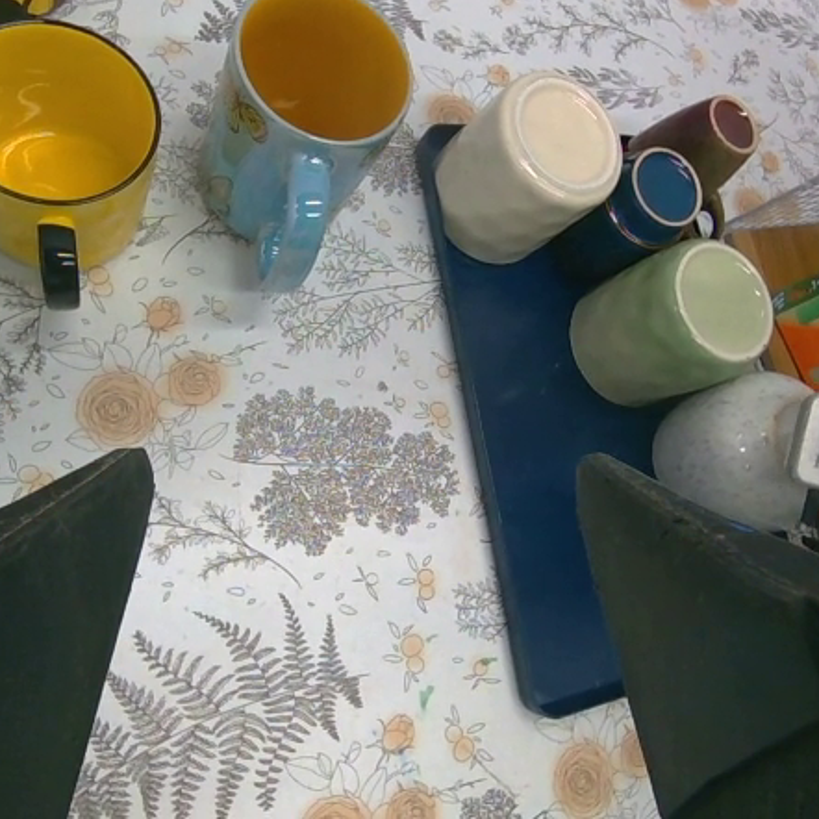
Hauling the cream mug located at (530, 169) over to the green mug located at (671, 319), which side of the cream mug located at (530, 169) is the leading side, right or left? right
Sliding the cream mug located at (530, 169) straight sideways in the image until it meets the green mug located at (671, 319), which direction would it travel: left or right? right
